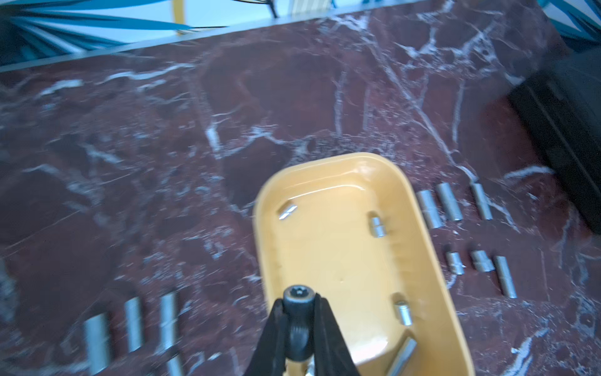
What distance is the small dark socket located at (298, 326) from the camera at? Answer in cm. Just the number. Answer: 8
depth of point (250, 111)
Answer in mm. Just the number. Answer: 301
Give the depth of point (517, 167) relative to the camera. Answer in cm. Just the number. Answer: 32
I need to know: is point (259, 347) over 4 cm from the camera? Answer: Yep
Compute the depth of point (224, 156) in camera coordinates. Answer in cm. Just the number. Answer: 28
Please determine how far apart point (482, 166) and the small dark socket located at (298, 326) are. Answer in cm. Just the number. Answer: 36
